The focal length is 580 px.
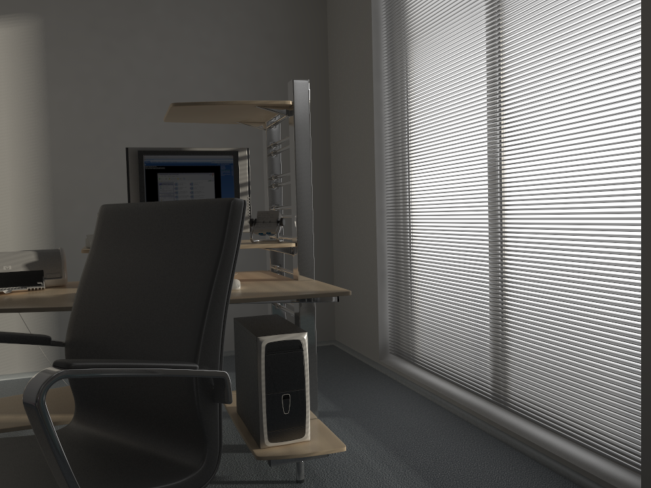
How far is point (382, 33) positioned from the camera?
3686 millimetres

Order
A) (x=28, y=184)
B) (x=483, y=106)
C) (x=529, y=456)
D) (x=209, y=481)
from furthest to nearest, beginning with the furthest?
(x=28, y=184), (x=483, y=106), (x=529, y=456), (x=209, y=481)

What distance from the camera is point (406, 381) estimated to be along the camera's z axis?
11.1 feet

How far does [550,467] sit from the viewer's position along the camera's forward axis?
224 centimetres

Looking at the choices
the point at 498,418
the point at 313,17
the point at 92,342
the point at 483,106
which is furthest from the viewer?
the point at 313,17

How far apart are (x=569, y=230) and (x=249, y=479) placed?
1547mm

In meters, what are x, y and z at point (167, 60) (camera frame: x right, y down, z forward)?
(-1.09, -1.26, 4.02)

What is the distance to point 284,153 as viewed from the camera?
432cm

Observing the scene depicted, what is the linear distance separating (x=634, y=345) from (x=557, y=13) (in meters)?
1.30

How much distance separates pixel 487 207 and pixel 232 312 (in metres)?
2.10

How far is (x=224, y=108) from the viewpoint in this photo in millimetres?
2427

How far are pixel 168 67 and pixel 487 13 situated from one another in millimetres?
2281

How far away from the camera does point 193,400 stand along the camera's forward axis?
1176 millimetres

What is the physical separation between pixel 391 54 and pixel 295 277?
182 cm

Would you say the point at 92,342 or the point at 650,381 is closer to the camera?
the point at 92,342

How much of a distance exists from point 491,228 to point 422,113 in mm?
972

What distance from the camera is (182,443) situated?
48.4 inches

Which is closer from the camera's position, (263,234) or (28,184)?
(263,234)

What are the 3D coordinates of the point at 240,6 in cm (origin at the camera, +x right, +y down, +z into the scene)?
(-61, -170, 417)

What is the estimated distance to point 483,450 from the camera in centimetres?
243

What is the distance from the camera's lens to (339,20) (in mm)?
4171

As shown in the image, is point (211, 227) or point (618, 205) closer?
point (211, 227)

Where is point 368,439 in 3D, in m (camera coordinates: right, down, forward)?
(0.19, 0.87, 2.59)
